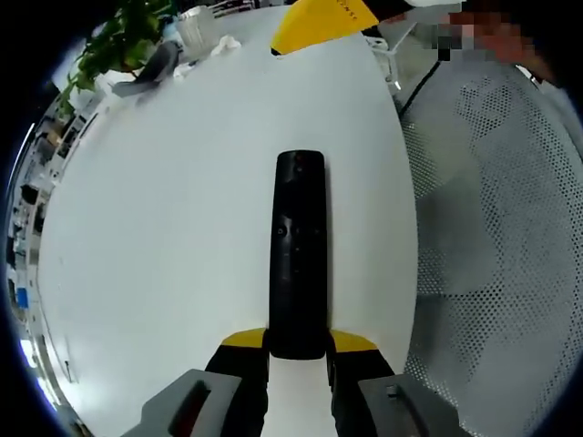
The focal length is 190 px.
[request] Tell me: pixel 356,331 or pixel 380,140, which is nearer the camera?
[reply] pixel 356,331
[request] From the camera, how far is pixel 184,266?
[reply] 5.5 inches
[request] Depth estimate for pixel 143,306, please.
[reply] 5.2 inches
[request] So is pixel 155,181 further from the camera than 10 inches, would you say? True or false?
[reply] false
